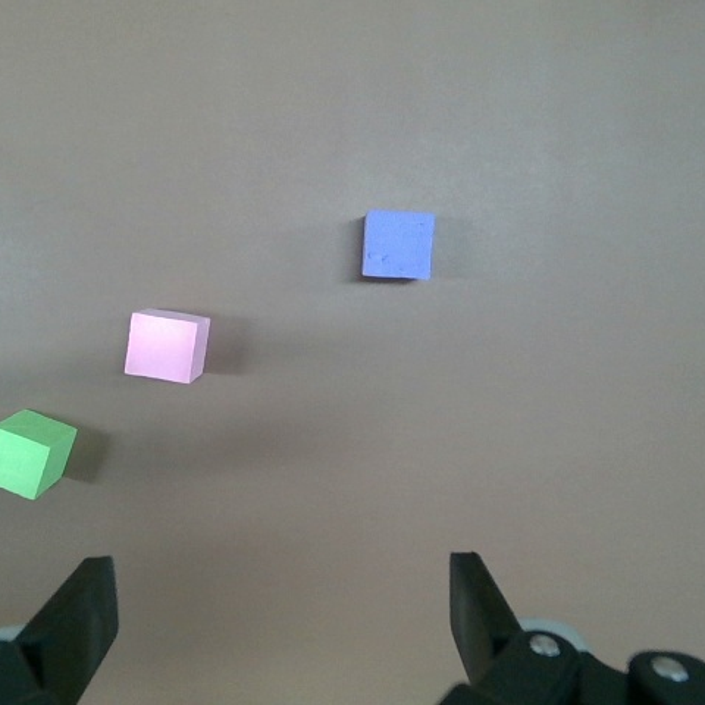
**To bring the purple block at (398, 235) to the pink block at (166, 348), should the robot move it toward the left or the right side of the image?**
left

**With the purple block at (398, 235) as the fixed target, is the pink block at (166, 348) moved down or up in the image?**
up

